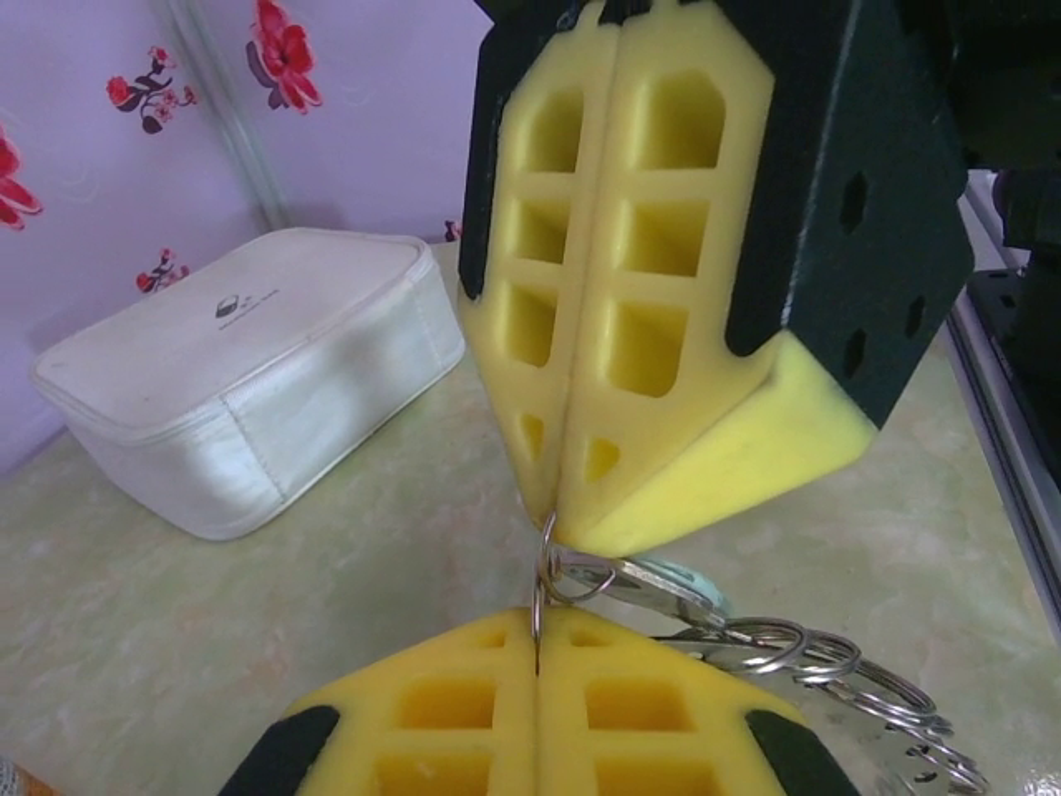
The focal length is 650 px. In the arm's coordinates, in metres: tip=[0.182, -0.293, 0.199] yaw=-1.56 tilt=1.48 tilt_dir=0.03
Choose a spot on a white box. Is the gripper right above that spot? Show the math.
White box: at (216, 397)
Spot straight below the gripper: (538, 601)
Gap right in the image ~ -0.214 m
Gap up in the image ~ 0.244 m
Image right, in the arm's axes = (cos(yaw), sin(yaw)) = (cos(-1.56), sin(-1.56)) = (0.011, -1.000)
Image up, in the arm's axes = (-sin(yaw), cos(yaw)) = (1.000, 0.011)
Move = gap right * image right + gap up * image up = -0.214 * (0.011, -1.000) + 0.244 * (1.000, 0.011) = (0.242, 0.217) m
Target = tip + move = (0.182, -0.293) + (0.242, 0.217) = (0.424, -0.076) m
Length of the move = sqrt(0.242**2 + 0.217**2) = 0.325 m
Lined up (within 0.02 m)? 0.325 >= 0.02, so no
